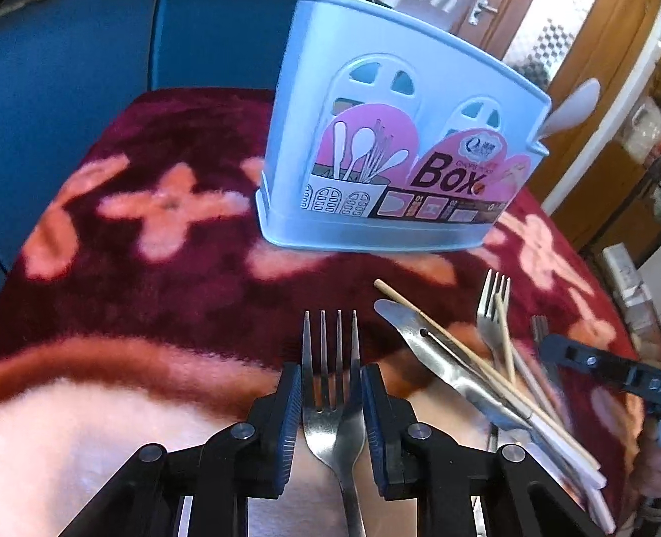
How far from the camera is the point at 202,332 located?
0.423 feet

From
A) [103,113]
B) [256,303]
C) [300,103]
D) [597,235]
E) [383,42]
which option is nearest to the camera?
[383,42]

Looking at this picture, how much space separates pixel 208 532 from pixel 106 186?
0.229m

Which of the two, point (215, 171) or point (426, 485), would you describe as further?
point (215, 171)

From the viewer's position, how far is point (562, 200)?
4.138 ft

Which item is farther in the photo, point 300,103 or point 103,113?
point 103,113

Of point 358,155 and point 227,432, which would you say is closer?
point 227,432

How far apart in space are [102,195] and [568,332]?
0.380 m

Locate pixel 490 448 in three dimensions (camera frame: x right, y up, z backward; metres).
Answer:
(0.081, -0.089, -0.122)

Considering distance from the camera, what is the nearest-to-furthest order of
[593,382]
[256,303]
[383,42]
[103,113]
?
[383,42], [256,303], [593,382], [103,113]

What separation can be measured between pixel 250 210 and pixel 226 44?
62.4cm

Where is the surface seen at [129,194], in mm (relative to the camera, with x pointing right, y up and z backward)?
(-141, 55, -180)

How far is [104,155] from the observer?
204mm

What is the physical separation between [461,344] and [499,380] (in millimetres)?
29

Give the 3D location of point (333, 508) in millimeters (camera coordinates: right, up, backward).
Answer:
(1, -92, -93)

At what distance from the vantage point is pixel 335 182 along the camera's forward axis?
0.160 metres

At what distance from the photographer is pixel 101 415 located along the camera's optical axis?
0.288 ft

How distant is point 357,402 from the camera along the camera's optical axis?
0.393 ft

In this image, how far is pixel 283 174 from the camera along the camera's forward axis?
0.159 meters

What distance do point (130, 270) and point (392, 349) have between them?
14.4 centimetres

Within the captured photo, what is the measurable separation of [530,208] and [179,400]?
45.8cm

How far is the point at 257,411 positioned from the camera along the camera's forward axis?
0.086 m

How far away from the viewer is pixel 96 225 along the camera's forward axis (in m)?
0.153
